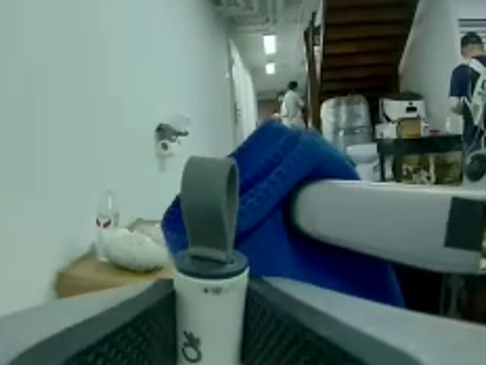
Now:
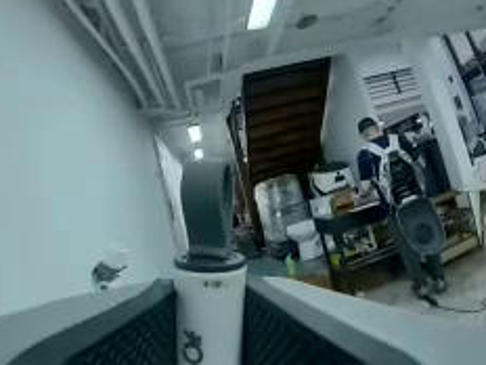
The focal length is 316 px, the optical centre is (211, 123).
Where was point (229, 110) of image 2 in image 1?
[308, 23]
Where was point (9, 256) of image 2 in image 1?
[82, 79]
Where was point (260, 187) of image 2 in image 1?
[328, 105]
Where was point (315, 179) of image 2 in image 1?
[385, 105]
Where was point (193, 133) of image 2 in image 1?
[268, 43]
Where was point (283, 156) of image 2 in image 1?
[357, 79]
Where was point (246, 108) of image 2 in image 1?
[325, 20]
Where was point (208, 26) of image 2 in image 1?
out of view
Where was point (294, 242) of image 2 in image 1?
[351, 163]
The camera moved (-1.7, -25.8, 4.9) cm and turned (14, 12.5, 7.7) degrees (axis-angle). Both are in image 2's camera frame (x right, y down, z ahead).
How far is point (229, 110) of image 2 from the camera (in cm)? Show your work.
In image 1: (308, 23)
Lens distortion: too large to triangulate
Estimated depth ≈ 426.5 cm
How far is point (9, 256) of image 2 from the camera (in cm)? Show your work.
In image 1: (82, 79)
Lens distortion: too large to triangulate
Estimated depth ≈ 86.5 cm
